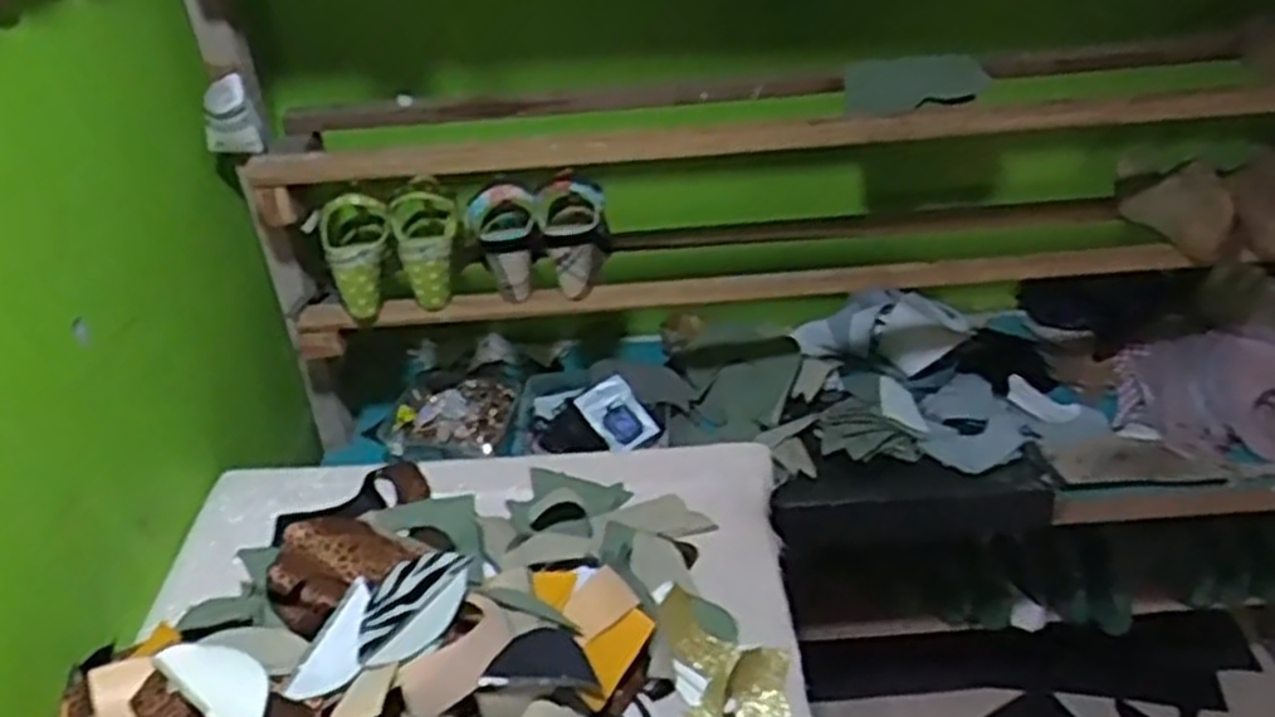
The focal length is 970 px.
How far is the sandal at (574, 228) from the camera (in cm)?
121.0
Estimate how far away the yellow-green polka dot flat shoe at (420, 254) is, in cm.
120.1
